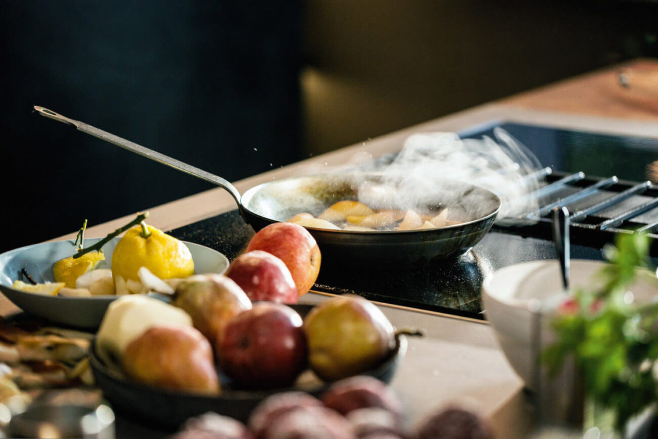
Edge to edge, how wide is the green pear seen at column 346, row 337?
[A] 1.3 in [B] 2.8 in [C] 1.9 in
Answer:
B
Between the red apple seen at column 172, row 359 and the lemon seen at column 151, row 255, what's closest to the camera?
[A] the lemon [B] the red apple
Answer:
B
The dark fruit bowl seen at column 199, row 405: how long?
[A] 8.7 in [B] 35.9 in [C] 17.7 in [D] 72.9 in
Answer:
A
